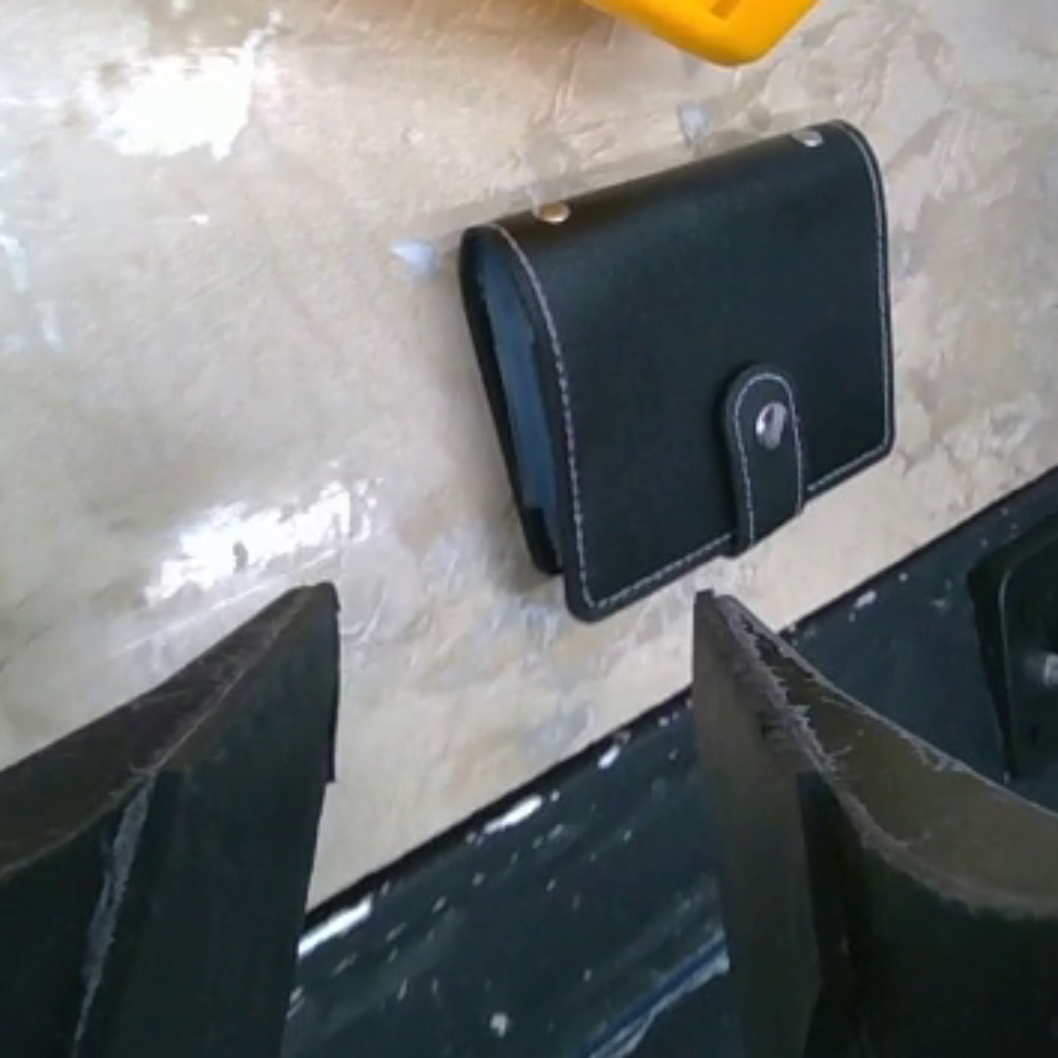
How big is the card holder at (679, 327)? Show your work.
True size ≈ 7.8 cm
Edge pixels: (650, 177), (757, 541)
Apparent size = √((757 − 650)² + (541 − 177)²) = 379 px
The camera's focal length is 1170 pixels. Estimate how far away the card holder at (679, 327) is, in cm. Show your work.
Depth = focal length × true size / apparent size = 1170 × 7.8 / 379 = 24.1 cm
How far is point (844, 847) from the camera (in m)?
0.074
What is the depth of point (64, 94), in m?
0.171
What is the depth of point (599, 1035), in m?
0.249
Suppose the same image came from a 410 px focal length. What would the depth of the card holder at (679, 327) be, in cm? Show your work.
Depth = focal length × true size / apparent size = 410 × 7.8 / 379 = 8.4 cm
